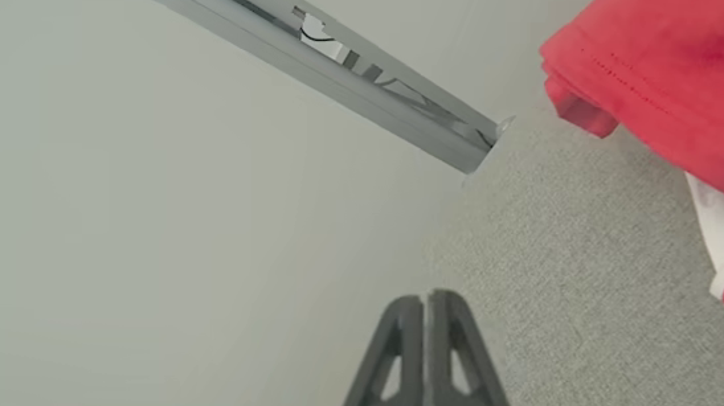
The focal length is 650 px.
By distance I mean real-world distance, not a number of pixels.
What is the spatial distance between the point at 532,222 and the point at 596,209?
0.05 metres

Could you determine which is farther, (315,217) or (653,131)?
(315,217)

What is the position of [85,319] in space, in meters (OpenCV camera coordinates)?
(-0.356, 0.152, 0.867)

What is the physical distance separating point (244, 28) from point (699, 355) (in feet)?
2.02

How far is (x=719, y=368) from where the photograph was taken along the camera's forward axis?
0.632 ft

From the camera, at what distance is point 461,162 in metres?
0.77

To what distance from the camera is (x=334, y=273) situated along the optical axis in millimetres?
832

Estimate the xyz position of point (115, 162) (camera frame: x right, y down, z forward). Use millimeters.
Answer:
(-281, -46, 781)

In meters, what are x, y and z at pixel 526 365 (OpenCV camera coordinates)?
(0.072, 0.072, 0.280)

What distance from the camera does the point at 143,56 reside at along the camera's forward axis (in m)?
0.73

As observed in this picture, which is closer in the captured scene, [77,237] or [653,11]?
[653,11]

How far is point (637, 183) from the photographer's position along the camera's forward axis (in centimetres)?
26.8

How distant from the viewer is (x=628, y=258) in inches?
9.95

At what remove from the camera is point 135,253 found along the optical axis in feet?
2.71

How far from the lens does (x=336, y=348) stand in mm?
869

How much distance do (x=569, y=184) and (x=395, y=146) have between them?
0.45 m

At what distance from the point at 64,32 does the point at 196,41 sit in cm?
13.6

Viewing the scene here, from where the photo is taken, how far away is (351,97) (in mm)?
746

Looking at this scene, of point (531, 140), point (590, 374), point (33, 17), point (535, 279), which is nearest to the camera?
point (590, 374)

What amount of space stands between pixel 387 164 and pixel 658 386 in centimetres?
57.6

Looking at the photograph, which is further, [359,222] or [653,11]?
[359,222]

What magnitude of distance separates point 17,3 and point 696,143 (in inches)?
28.39

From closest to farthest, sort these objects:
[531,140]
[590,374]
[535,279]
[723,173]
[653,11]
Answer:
1. [723,173]
2. [653,11]
3. [590,374]
4. [535,279]
5. [531,140]
